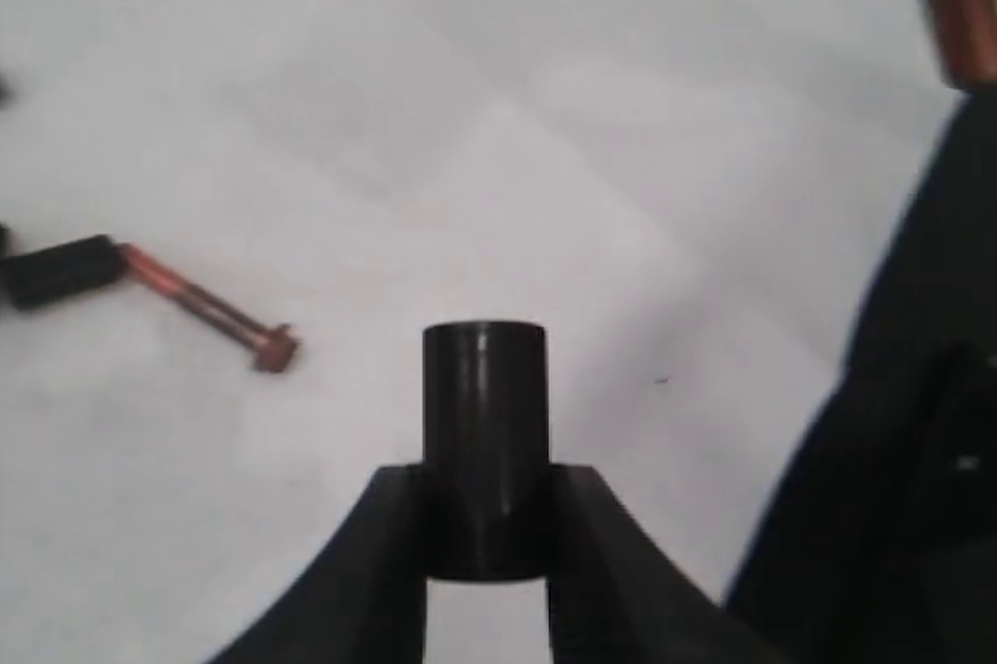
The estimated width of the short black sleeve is 17 millimeters.
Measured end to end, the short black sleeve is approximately 33 millimeters.
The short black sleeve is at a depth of 112 millimeters.
